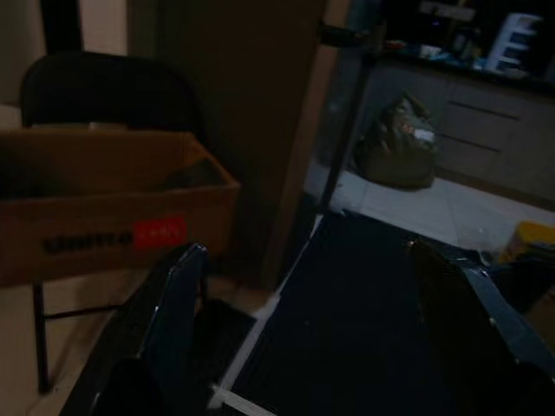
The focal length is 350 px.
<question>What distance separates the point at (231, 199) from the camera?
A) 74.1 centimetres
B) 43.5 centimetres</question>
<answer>A)</answer>
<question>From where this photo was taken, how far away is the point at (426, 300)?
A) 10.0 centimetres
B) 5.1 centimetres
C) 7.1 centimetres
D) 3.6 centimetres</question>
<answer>A)</answer>
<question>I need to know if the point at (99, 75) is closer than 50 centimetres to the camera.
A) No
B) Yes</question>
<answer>A)</answer>
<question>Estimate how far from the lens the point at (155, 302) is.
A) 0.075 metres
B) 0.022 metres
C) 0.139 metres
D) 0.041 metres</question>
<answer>A)</answer>
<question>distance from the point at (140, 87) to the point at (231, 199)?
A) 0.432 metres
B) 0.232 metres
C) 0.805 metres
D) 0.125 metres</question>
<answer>A)</answer>
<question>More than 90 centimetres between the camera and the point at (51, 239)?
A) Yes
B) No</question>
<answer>B)</answer>
